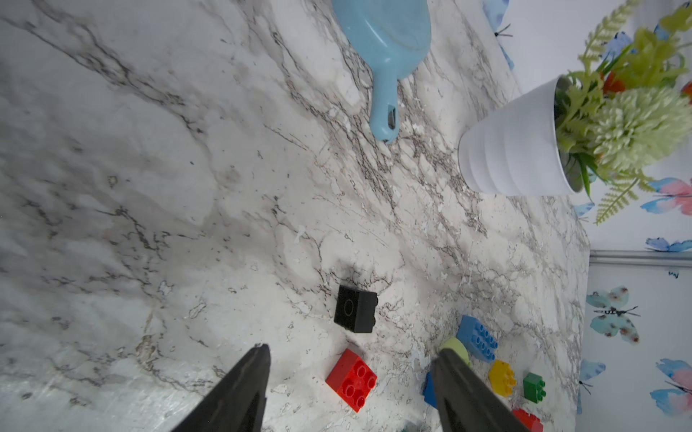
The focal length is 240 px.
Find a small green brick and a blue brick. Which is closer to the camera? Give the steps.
Small green brick: at (534, 393), depth ≈ 42.3 cm
Blue brick: at (474, 336), depth ≈ 31.5 cm
Depths: 31.5 < 42.3
Closer to the camera: blue brick
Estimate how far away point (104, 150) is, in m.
0.142
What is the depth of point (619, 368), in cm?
62.5
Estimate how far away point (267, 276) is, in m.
0.191
